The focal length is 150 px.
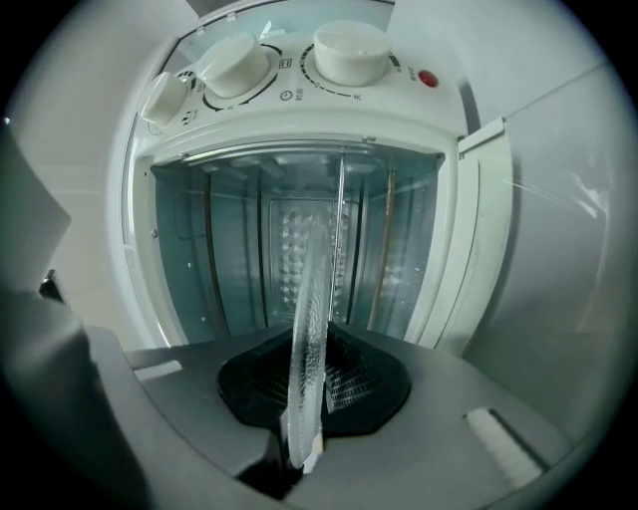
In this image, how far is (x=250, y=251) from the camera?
0.833 feet

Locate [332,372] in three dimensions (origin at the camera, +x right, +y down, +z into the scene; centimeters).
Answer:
(0.8, 8.6, 8.8)

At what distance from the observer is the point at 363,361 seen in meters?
0.066

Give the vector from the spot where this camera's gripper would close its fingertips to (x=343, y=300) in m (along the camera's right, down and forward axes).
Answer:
(0.059, 0.062, 0.226)

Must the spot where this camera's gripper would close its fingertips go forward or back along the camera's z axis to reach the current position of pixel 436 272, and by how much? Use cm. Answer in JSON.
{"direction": "back", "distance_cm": 3.1}

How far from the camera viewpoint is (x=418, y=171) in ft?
0.307

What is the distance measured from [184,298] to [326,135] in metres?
0.184

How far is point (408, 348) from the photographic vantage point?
6.3 cm

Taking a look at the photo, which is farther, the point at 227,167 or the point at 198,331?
the point at 198,331

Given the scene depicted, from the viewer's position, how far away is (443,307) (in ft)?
0.224

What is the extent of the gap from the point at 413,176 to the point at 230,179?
0.596 ft

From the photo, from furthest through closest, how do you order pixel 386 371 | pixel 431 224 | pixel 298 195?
pixel 298 195 > pixel 431 224 > pixel 386 371

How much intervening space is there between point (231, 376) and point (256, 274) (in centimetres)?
25.1

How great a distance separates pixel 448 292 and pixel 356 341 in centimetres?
5.7

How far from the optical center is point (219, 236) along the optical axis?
16.8 centimetres

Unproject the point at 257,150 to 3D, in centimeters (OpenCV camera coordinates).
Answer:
(-4.0, -6.2, 8.0)

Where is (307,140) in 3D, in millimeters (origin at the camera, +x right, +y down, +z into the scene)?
(-7, -59, 71)

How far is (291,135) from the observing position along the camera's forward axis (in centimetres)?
6.6

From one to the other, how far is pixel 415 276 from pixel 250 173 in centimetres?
18.0

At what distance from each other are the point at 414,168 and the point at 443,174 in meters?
0.029

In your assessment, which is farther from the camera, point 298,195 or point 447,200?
point 298,195

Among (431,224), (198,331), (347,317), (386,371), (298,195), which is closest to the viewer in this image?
(386,371)

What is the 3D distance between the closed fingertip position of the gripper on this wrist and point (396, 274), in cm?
10.4

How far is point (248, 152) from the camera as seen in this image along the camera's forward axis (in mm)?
82

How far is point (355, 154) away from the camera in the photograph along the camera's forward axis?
84mm

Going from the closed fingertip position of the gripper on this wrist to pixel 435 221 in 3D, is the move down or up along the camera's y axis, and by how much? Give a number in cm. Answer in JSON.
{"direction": "up", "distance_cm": 7.0}
